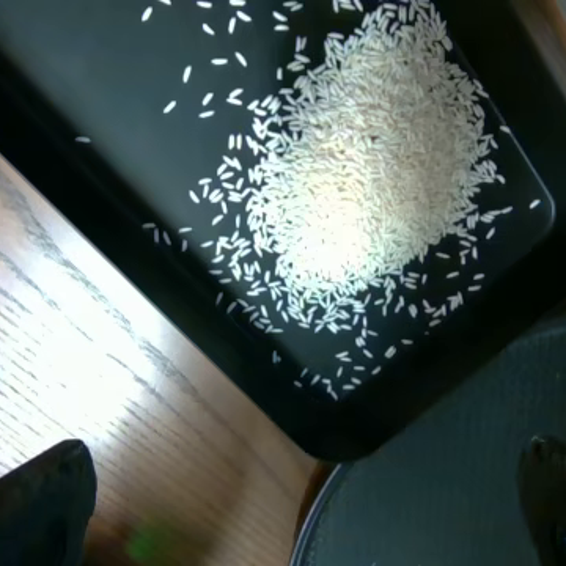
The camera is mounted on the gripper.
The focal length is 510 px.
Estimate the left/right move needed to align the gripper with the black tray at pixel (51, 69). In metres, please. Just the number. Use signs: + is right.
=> -0.111
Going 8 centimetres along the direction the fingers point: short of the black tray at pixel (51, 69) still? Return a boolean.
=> True
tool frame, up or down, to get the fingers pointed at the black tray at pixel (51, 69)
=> up
